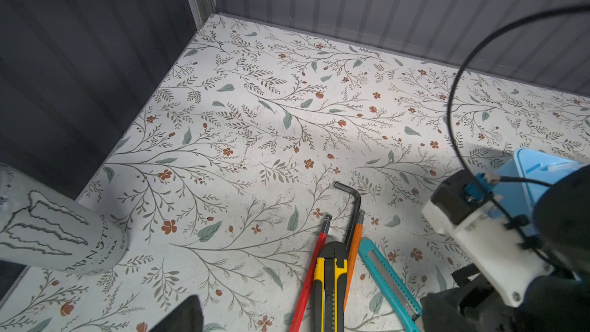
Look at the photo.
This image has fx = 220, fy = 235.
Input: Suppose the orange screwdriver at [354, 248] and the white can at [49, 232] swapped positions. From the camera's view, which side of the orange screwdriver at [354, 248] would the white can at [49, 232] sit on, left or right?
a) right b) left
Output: a) right
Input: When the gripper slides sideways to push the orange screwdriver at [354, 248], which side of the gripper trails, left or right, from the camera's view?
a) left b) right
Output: a) left
